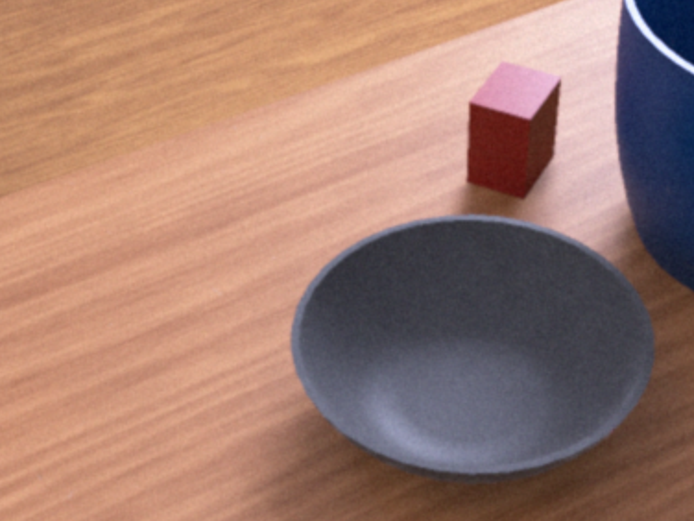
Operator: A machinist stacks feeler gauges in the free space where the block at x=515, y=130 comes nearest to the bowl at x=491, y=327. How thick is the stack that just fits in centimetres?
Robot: roughly 5.5 cm
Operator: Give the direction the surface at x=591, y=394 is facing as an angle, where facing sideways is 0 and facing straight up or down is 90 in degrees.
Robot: roughly 51 degrees
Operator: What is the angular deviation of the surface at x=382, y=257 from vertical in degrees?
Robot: roughly 27 degrees
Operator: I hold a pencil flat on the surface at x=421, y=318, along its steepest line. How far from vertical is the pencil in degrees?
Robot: roughly 60 degrees
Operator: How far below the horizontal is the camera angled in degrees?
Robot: roughly 42 degrees
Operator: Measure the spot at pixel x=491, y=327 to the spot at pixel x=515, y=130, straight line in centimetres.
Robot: roughly 9.3 cm
